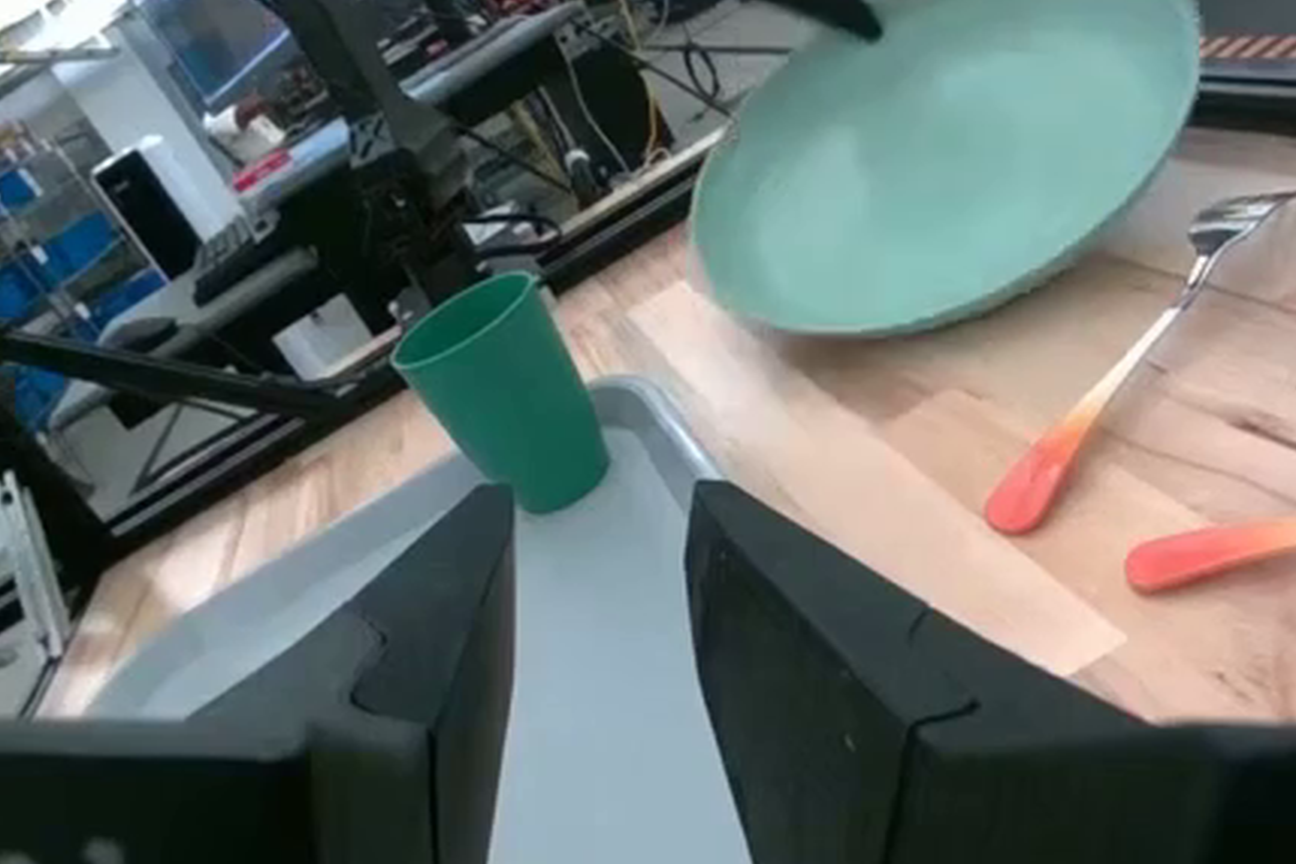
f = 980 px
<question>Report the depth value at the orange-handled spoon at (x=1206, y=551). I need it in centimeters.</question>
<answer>I'd estimate 27 cm.</answer>
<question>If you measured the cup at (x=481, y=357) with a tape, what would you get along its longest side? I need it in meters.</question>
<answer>About 0.12 m.</answer>
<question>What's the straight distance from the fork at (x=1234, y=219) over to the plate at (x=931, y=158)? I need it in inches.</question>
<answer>Roughly 6 in.</answer>
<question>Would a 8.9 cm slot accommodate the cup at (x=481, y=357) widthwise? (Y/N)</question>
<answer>Y.</answer>
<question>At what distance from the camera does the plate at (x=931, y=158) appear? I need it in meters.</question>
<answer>It's about 0.53 m away.</answer>
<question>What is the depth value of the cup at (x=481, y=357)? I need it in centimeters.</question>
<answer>The cup at (x=481, y=357) sits about 45 cm away.</answer>
